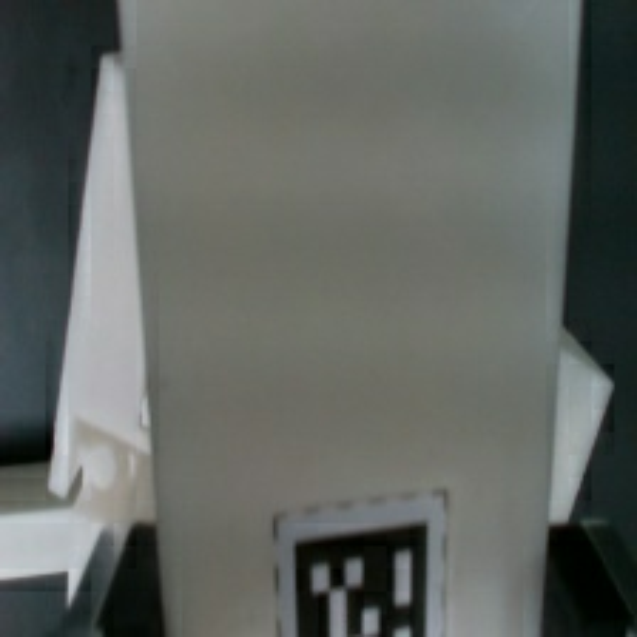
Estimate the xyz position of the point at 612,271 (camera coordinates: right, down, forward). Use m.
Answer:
(0.156, -0.013, 0.242)

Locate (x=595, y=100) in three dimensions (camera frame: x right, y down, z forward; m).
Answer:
(0.137, -0.060, 0.227)

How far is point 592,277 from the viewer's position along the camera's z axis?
242mm

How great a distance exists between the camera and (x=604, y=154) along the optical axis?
0.761ft

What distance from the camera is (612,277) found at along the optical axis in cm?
24.3

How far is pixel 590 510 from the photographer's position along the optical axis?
0.267 m

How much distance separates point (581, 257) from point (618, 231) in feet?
0.070

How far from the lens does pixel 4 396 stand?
0.234 meters

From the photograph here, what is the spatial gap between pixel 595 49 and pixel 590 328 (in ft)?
0.270

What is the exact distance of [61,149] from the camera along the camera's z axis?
215mm

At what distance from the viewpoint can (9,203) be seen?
0.220 meters

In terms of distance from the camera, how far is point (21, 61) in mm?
209

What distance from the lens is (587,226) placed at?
0.777 ft

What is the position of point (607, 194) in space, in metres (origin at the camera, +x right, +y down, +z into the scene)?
(0.148, -0.035, 0.236)
